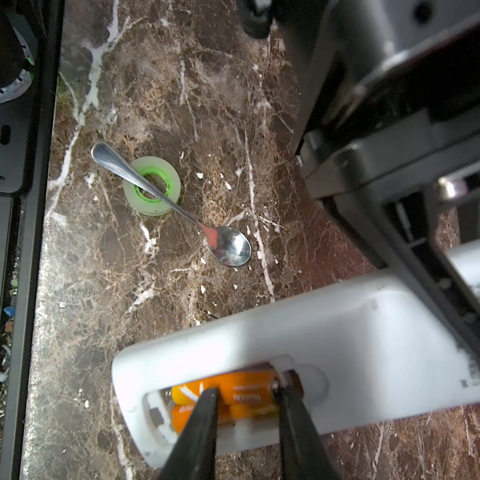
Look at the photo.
Q1. To touch the metal spoon at (229, 244) and then the green tape roll at (151, 165), should the gripper travel to the left or right?
A1. left

Q2. The metal spoon at (229, 244) is not as close as the green tape roll at (151, 165) to which side edge of the photo, right or left?
A2. left

Q3. Tearing strips off a print of this image starting at its top, which of the green tape roll at (151, 165) or the metal spoon at (229, 244) is torn away first?
A3. the green tape roll

